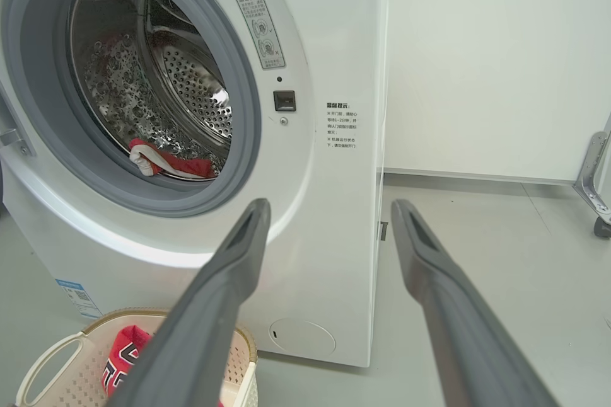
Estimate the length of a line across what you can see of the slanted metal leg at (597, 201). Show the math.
True size ≈ 24.5 cm
Edges: (588, 147), (603, 236)
Size in the image = √((603 − 588)² + (236 − 147)²) = 90 px
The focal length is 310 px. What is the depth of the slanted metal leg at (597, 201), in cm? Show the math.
Distance = focal length × true size / size in the image = 310 × 24.5 / 90 = 84.4 cm
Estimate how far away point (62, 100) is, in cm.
42.3
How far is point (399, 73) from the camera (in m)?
0.833
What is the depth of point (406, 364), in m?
0.543
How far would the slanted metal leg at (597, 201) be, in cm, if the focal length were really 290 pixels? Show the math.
Distance = focal length × true size / size in the image = 290 × 24.5 / 90 = 78.9 cm
